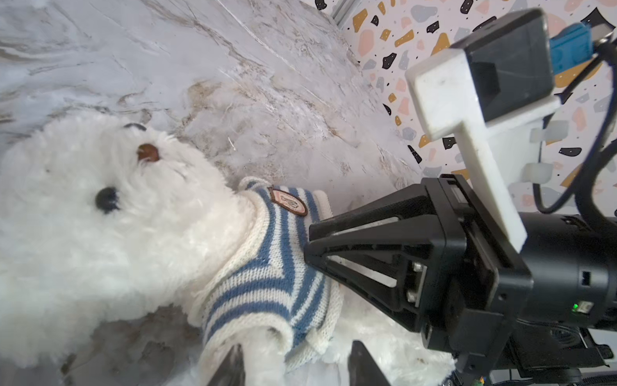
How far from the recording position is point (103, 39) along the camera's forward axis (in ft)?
0.897

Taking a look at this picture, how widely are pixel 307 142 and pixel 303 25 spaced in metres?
0.341

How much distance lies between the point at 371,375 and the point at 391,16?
844mm

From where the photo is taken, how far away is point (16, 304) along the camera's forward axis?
4.27 inches

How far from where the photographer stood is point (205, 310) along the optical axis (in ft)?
0.497

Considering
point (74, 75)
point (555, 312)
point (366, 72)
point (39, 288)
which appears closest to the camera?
point (39, 288)

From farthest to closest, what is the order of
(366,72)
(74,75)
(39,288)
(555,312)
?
(366,72) > (74,75) > (555,312) > (39,288)

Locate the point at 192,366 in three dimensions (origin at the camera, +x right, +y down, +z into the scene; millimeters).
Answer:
(-87, 121, 186)

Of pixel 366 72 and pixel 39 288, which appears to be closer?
pixel 39 288

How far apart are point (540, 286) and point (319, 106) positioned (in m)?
0.413

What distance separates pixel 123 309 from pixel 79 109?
0.596 feet

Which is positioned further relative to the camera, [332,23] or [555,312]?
[332,23]

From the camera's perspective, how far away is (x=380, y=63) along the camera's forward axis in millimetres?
767

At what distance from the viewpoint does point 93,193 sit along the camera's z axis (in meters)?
0.124

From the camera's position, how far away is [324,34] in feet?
2.194

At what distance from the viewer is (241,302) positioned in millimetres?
141

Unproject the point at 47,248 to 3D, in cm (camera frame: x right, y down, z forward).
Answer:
(-11.9, 2.4, 11.3)

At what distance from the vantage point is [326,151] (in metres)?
0.433

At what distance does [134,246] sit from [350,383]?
0.118m

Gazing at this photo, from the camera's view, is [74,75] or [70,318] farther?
[74,75]

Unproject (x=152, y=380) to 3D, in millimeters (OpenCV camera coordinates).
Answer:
(-107, 120, 168)

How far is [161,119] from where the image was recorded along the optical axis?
0.270 meters

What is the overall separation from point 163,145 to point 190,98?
0.185m
